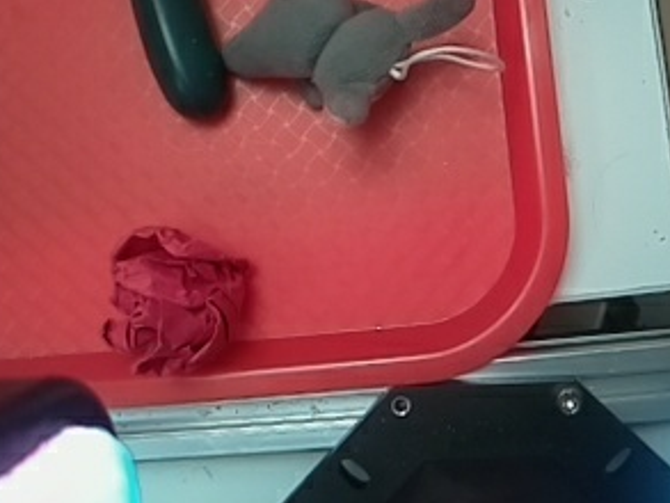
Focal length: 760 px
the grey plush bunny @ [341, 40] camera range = 10 inches.
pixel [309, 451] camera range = 12 inches.
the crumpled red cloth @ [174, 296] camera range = 10 inches.
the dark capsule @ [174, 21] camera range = 11 inches.
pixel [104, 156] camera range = 12 inches.
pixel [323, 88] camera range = 10 inches.
